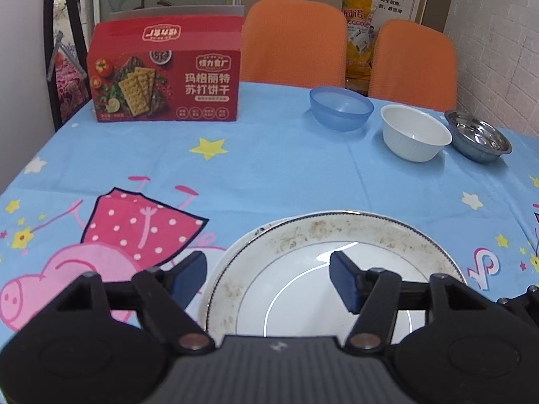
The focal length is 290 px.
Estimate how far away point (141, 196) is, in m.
0.277
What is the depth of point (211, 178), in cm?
31.3
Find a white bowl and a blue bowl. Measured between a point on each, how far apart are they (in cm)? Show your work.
White bowl: pixel (414, 141), depth ~ 34.8 cm
Blue bowl: pixel (336, 111), depth ~ 38.5 cm
Difference across the image ~ 10.7 cm
Depth difference = 38.5 - 34.8 = 3.7 cm
Total distance = sqrt(difference across the image**2 + depth difference**2) = sqrt(10.7**2 + 3.7**2) = 11.3 cm
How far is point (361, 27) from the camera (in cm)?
113.5
